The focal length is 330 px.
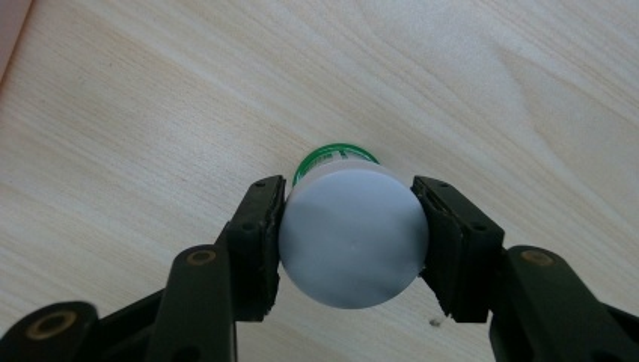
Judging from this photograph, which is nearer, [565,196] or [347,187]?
[347,187]

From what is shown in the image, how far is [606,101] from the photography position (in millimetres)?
131

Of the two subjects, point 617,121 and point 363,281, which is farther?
point 617,121

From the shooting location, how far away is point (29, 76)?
4.98 inches

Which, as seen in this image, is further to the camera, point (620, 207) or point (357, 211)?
point (620, 207)

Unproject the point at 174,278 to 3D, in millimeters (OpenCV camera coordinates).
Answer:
(-27, 18, 61)

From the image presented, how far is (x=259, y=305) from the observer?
0.244ft

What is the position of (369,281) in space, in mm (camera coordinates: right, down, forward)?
(13, 25, 82)

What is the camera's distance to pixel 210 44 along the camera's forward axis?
12.5 centimetres

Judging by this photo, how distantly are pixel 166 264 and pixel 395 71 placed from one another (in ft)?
0.42

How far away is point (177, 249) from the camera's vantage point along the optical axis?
14.5cm

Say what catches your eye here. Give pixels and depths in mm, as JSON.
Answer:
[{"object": "small white-capped bottle", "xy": [351, 245], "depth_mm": 80}]

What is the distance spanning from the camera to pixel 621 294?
15.1 centimetres

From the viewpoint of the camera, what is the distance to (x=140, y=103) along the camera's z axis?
130 millimetres

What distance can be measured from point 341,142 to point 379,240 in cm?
6.2

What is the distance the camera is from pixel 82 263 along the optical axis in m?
0.15

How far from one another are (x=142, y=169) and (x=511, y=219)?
0.16 metres

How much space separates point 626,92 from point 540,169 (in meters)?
0.04
